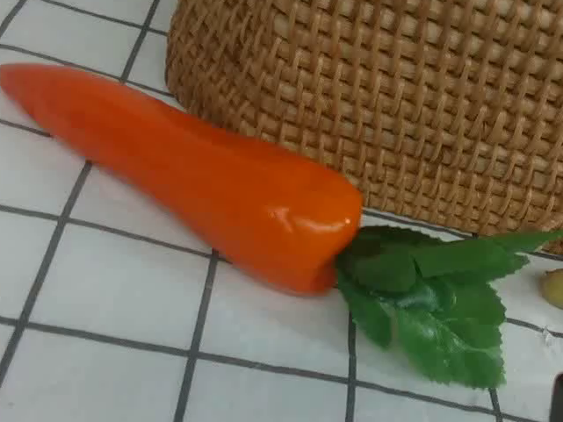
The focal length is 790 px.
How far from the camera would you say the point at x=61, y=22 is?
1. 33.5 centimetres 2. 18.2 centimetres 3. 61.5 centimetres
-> 1.
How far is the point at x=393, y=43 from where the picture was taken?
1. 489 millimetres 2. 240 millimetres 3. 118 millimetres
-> 2.
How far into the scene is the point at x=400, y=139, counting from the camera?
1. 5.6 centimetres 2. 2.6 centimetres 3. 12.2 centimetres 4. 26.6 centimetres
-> 4.
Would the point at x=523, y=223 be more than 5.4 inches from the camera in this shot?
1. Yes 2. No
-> 1.
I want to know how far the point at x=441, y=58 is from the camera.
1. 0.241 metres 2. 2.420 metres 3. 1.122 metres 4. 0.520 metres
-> 1.
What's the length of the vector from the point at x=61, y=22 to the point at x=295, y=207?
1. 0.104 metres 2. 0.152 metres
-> 2.
